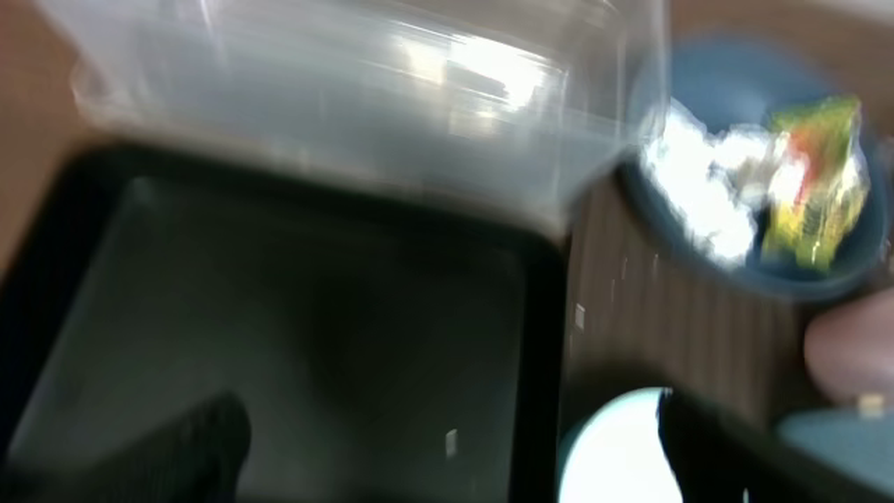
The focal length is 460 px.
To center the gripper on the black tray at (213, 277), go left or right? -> Left.
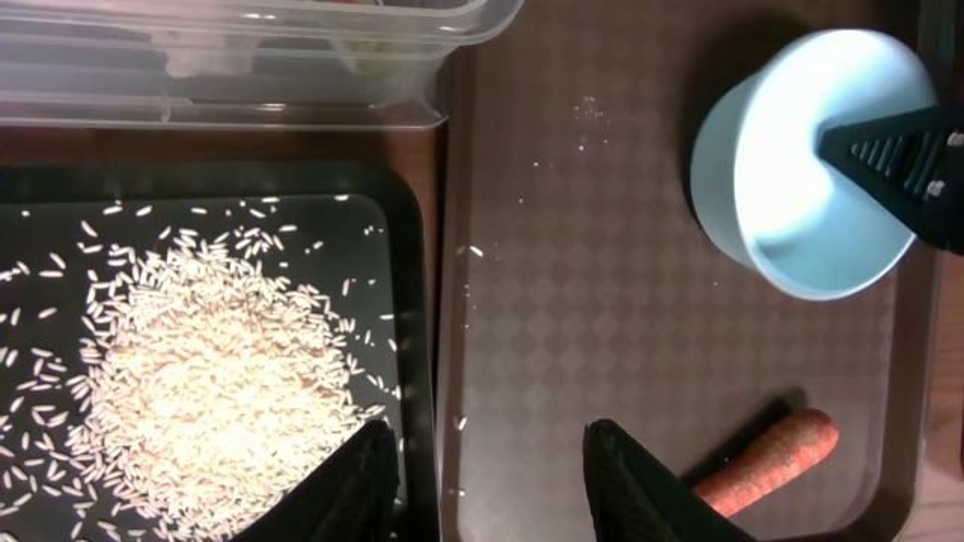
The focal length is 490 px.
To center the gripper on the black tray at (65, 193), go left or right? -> Left.
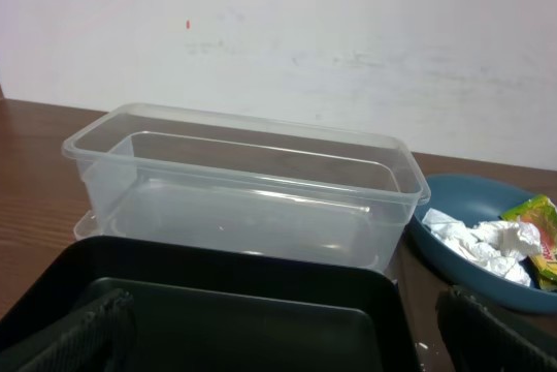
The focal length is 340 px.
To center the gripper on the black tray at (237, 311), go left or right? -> Left.
